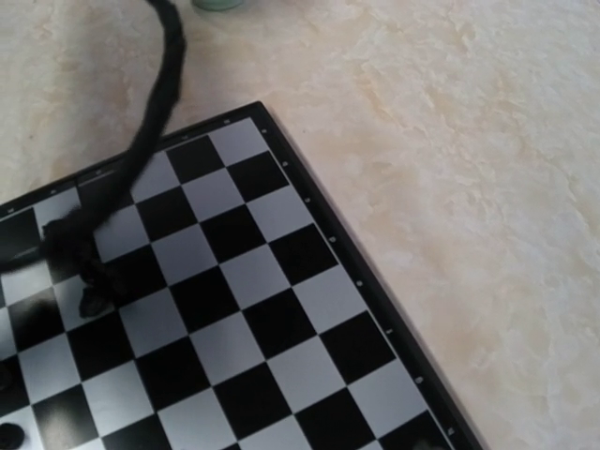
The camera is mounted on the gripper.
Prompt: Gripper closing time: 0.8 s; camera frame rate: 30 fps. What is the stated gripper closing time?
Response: The stated gripper closing time is 0.8 s.

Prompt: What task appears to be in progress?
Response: Handling chess pieces

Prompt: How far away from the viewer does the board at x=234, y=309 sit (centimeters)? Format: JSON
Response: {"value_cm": 26}

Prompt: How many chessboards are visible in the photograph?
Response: There is one chessboard visible.

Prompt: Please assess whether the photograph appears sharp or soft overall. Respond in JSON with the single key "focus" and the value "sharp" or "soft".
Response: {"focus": "soft"}

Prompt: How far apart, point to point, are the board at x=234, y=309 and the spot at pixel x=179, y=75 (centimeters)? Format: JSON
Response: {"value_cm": 21}

